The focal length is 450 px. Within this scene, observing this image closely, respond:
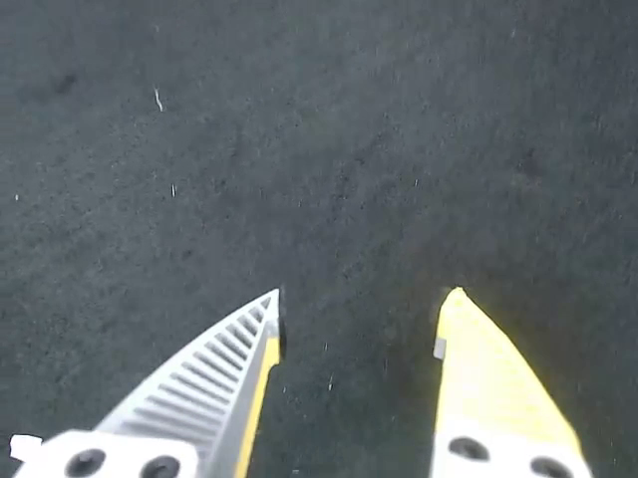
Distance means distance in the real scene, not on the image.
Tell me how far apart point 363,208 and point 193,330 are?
11.4 centimetres

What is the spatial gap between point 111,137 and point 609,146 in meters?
0.290

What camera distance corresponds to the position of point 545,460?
7.3 cm

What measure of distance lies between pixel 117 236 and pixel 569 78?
280mm

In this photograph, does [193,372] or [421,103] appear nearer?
[193,372]

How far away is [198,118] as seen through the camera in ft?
0.813

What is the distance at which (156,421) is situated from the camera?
8.2cm

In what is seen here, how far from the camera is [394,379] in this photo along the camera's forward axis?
25.1cm

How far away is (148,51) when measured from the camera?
0.808 feet

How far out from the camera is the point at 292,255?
0.818 feet

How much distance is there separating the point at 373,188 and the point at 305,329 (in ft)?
0.288

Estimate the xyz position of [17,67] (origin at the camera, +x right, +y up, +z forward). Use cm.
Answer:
(-15.9, 9.1, 23.7)

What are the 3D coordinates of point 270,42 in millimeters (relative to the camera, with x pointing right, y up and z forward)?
(-27, 111, 255)

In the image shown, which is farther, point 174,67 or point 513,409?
point 174,67

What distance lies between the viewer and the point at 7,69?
237mm

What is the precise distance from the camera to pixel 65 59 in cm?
24.1

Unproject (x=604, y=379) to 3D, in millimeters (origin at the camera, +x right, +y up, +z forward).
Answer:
(169, -83, 266)

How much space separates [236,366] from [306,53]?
20.8 cm

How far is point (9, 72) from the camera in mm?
237

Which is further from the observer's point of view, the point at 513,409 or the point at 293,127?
the point at 293,127
